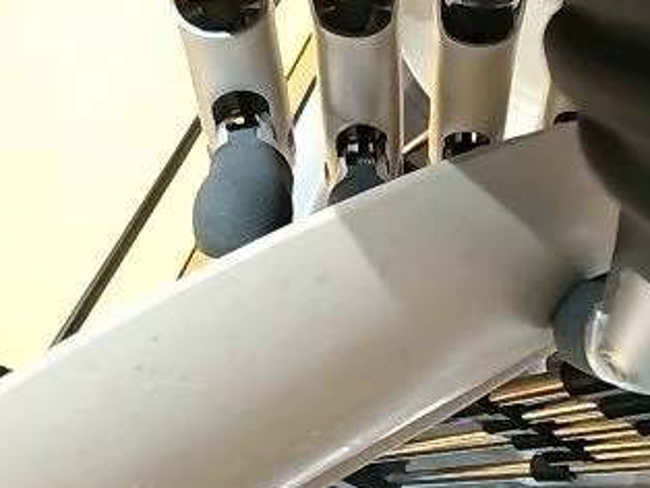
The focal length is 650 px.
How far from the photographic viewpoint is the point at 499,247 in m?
0.097

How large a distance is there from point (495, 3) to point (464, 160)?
0.063 meters

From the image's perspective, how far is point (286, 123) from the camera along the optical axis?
5.81 inches

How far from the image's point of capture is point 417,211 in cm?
9.1

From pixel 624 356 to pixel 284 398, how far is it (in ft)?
0.166

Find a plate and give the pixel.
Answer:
(201,395)

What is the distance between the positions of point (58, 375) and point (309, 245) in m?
0.036

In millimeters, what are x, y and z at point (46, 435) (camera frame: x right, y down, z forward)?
(-36, 25, 89)

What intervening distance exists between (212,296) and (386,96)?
0.092 meters

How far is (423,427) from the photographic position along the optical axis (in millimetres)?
129

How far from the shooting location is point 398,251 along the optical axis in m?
0.092

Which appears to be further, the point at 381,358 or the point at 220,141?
the point at 220,141

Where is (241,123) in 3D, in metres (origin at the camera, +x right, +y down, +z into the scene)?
(-0.017, -0.025, 0.140)

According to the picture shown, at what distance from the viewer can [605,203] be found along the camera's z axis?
10.1 cm

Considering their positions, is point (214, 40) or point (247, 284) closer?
point (247, 284)

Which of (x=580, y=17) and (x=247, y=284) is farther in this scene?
(x=247, y=284)

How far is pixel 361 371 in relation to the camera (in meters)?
0.096

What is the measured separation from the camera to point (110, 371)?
87 millimetres
